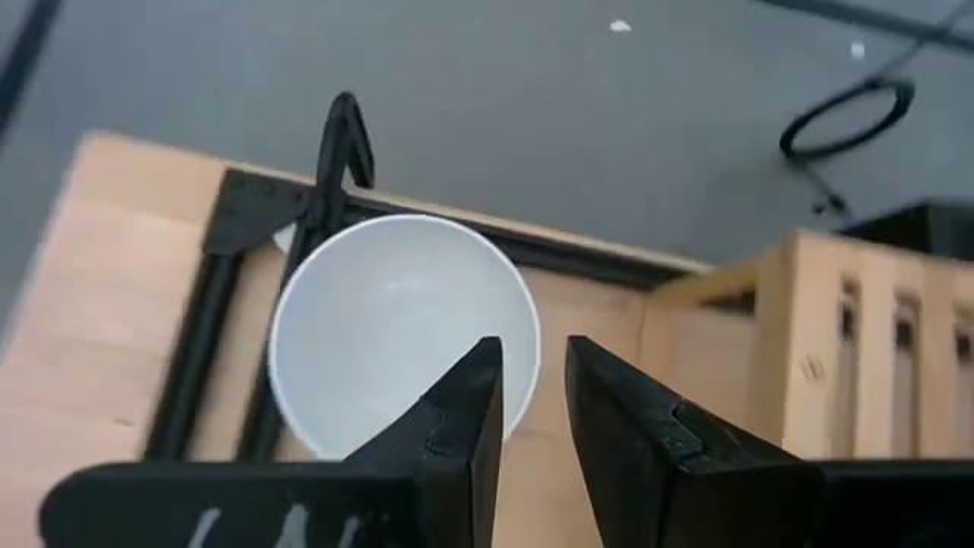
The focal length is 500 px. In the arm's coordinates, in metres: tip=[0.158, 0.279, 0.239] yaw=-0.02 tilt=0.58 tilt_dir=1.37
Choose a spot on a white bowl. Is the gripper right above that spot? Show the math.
White bowl: pixel (407, 288)
Going straight down, the gripper lands at: (466, 380)
Gap right in the picture ≈ -0.043 m
Gap up in the picture ≈ 0.062 m
Picture right, in the arm's axes = (cos(yaw), sin(yaw)) = (cos(-0.02), sin(-0.02)) = (1.000, -0.020)
Picture up, in the arm's axes = (-sin(yaw), cos(yaw)) = (0.020, 1.000)
Move = gap right × picture right + gap up × picture up = -0.043 × (1.000, -0.020) + 0.062 × (0.020, 1.000) = (-0.042, 0.063) m
New position = tip + move = (0.158, 0.279) + (-0.042, 0.063) = (0.116, 0.342) m
Length of the move = √((-0.042)² + 0.063²) = 0.076 m
Lined up (within 0.02 m)? 0.076 ≥ 0.02, so no
